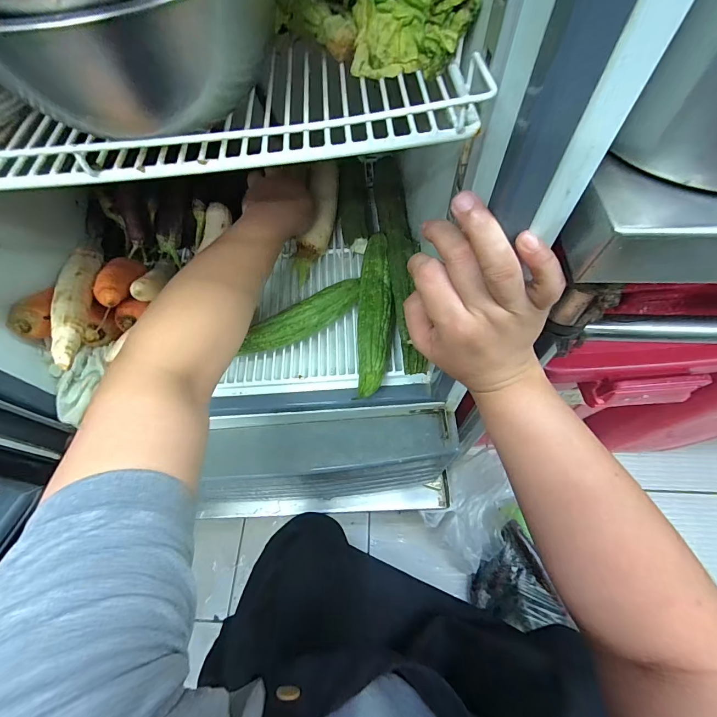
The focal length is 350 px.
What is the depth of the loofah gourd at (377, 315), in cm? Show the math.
Edge pixels: (375, 233), (375, 392)
Real span ≈ 19.5 cm
Span in pixels = 392 - 233 = 159 px
Distance from the camera = focal length * real span / span in pixels = 350 * 19.5 / 159 = 42.9 cm
